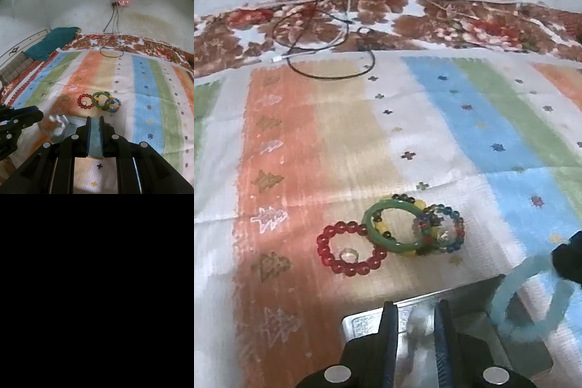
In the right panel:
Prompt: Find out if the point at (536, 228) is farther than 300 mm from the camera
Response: Yes.

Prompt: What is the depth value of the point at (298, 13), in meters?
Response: 0.815 m.

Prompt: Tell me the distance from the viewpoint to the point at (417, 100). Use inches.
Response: 22.2 in.

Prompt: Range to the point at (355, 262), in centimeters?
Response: 33.5 cm.

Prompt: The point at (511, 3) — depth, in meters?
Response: 0.958 m.

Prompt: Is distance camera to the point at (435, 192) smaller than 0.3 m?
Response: No.

